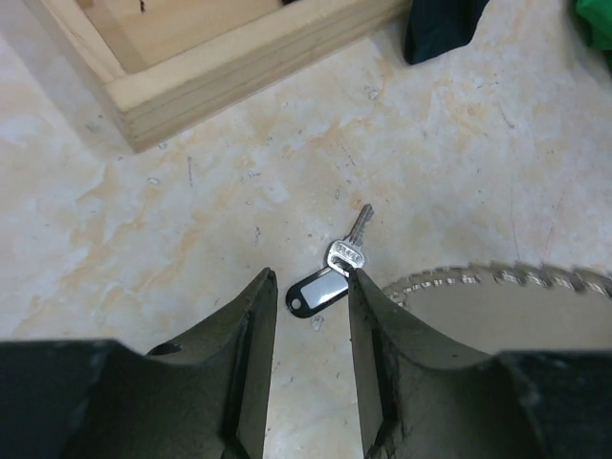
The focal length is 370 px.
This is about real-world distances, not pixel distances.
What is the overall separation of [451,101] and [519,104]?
0.229ft

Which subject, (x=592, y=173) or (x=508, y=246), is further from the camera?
(x=592, y=173)

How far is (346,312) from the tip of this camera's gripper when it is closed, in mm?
95

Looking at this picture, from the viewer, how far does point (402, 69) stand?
290mm

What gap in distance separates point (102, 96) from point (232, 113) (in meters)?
0.08

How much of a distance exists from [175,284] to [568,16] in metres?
0.43

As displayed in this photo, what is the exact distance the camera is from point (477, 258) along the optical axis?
0.27 metres

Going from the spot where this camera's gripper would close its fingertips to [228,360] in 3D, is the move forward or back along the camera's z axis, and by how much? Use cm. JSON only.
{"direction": "back", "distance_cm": 8.0}

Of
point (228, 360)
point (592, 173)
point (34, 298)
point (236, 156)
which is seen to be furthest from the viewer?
point (592, 173)

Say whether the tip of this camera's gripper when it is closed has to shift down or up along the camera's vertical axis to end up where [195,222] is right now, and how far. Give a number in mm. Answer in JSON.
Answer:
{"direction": "up", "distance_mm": 24}

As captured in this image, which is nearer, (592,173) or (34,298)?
(34,298)

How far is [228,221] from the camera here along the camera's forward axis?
227 mm

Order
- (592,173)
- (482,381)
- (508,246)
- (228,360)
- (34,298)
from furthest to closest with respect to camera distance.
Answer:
1. (592,173)
2. (508,246)
3. (34,298)
4. (228,360)
5. (482,381)

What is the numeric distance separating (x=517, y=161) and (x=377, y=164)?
128mm

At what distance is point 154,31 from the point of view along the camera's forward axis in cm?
23.5

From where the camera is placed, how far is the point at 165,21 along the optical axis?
23.8cm

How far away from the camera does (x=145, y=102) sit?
0.18 metres

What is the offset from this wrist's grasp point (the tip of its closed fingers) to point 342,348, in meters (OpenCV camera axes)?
(0.019, 0.054, 0.081)

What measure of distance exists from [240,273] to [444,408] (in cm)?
18.4

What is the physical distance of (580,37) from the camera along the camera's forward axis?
1.182 ft

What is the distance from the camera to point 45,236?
0.20 m

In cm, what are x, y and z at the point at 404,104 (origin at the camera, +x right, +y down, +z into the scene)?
(7.1, -9.5, 28.3)

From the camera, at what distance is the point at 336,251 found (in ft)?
0.79

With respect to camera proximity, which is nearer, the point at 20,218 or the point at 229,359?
the point at 229,359

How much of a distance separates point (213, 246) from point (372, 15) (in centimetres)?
19.1

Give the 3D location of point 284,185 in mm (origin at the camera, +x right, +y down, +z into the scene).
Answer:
(-17, -29, 242)

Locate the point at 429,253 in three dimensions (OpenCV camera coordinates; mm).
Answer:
(83, 17, 262)
